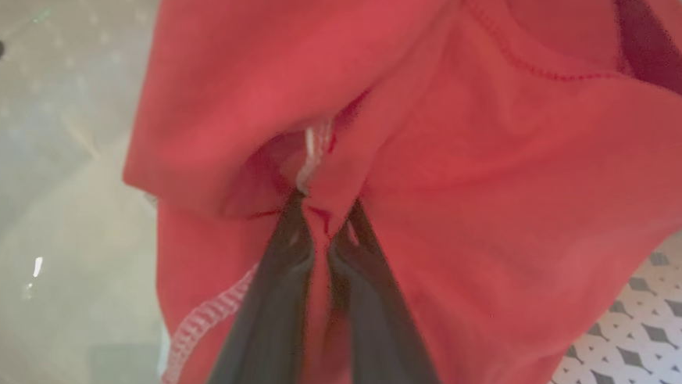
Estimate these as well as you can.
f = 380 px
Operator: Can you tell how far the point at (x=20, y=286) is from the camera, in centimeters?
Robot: 13.6
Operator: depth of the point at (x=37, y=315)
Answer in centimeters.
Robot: 14.1
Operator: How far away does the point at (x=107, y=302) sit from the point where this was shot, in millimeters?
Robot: 148
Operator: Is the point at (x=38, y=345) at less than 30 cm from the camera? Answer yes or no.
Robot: yes
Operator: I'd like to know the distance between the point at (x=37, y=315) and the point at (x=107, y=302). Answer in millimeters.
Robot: 24
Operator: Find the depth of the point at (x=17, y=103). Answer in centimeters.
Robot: 11.7
